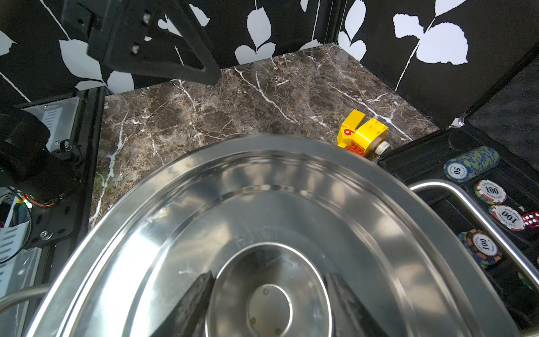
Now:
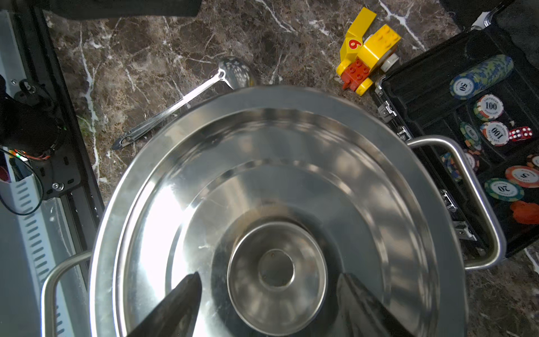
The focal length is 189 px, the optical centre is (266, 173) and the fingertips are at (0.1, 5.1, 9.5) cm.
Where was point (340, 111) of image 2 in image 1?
[336, 154]
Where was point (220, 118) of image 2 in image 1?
[224, 156]
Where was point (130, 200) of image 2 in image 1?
[120, 224]
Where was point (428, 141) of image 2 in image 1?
[430, 186]
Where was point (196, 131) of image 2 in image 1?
[201, 165]
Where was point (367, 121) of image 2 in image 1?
[362, 164]
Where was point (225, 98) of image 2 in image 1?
[230, 141]
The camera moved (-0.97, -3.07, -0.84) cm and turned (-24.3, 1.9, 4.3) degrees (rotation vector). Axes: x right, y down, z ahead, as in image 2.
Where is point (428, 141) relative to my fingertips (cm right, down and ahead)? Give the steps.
Same point in image 1: (430, 186)
Lens distortion: small, but non-square pixels can throw off triangulation
Depth by eye ≈ 14.9 cm
Right of the camera ≈ 12.8 cm
Down from the camera ≈ -2.3 cm
Offset = (right, down, depth) − fingertips = (12.8, -2.3, 14.9) − (0.1, 5.1, 9.5) = (12.7, -7.4, 5.4) cm
If I closed now, would that point be between the fingertips? no
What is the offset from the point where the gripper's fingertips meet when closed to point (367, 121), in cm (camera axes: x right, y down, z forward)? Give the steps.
Same point in image 1: (362, 164)
Lens distortion: small, but non-square pixels can throw off triangulation
Depth by eye ≈ 14.8 cm
Right of the camera ≈ 7.9 cm
Down from the camera ≈ -3.8 cm
Offset = (right, down, depth) − fingertips = (7.9, -3.8, 14.8) − (0.1, 5.1, 9.5) = (7.8, -8.9, 5.3) cm
If I closed now, would that point be between the fingertips? no
